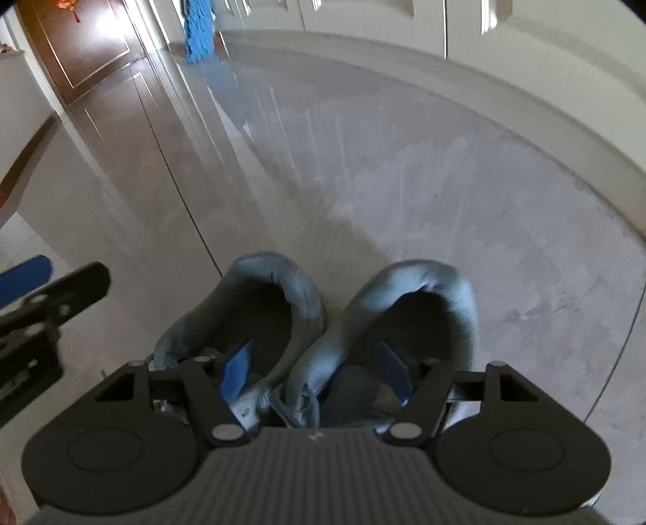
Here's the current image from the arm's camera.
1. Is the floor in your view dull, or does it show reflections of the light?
It is glossy and shows clear reflections of the light.
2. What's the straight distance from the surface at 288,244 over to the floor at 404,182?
14.6 centimeters.
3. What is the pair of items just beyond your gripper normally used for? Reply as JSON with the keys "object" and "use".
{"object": "shoes", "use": "wearing on the feet"}
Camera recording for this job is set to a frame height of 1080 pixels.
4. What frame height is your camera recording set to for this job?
1080 pixels
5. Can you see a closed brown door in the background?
Yes, at the top left.
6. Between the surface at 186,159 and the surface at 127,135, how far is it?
35.9 centimeters.
